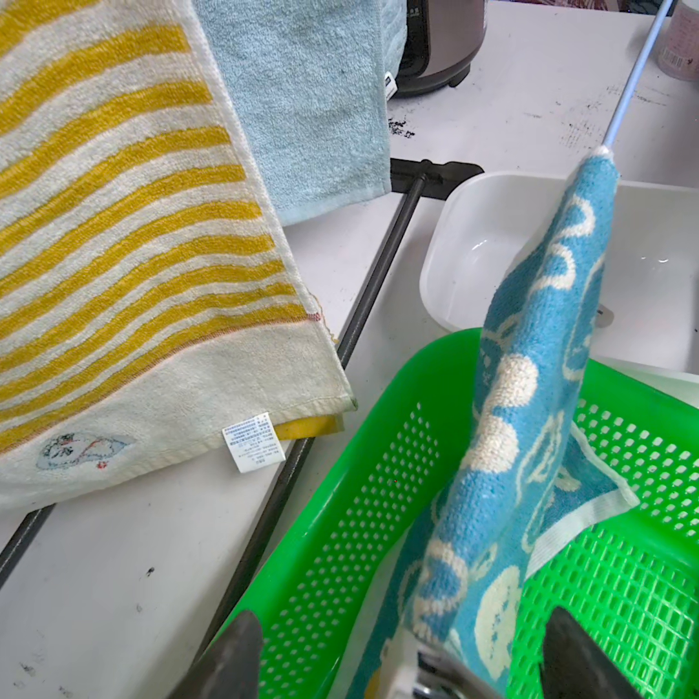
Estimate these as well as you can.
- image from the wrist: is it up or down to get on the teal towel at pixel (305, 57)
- Up.
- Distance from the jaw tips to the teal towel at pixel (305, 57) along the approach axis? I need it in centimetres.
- 30.3 centimeters.
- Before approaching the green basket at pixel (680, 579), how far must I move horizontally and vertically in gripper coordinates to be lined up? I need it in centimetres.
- Right: 18.1 centimeters, down: 14.7 centimeters.
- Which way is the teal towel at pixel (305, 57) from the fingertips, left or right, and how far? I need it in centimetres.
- Left: 6.5 centimeters.
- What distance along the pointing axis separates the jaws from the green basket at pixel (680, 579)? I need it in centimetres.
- 13.3 centimeters.
